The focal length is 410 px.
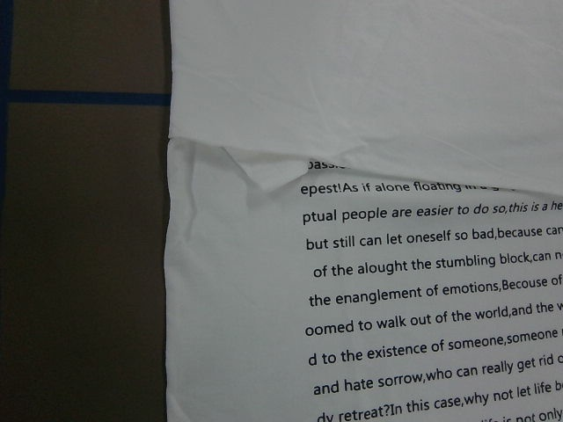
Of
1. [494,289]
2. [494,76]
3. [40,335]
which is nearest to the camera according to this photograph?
[40,335]

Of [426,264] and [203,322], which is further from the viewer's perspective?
[426,264]

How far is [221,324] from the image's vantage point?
309 millimetres

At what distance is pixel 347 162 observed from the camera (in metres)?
0.341

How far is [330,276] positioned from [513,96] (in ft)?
0.788

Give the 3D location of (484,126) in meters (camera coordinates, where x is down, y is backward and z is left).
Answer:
(-0.078, -0.367, -0.181)

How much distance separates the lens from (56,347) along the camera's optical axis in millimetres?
291

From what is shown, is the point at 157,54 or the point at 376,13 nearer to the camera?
the point at 157,54

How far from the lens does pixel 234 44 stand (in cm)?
33.7

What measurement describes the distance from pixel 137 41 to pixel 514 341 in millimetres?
398

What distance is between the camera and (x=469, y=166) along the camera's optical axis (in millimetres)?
360

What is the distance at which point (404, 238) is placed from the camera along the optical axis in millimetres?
343

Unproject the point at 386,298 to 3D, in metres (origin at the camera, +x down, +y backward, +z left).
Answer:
(0.069, -0.334, -0.085)

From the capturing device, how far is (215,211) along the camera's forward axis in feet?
1.047

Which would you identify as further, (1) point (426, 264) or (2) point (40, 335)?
(1) point (426, 264)

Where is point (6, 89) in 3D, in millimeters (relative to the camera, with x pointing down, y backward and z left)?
(-93, -305, 206)

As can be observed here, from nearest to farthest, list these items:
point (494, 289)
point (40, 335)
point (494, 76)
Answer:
point (40, 335) < point (494, 289) < point (494, 76)

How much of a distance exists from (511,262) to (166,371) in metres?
0.299

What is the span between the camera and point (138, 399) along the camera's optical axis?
29.5cm

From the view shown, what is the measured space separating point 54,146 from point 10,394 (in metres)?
0.179

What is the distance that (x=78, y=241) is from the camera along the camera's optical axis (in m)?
0.302

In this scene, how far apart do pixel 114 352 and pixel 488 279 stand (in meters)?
0.306

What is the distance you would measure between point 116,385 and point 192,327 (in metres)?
0.066
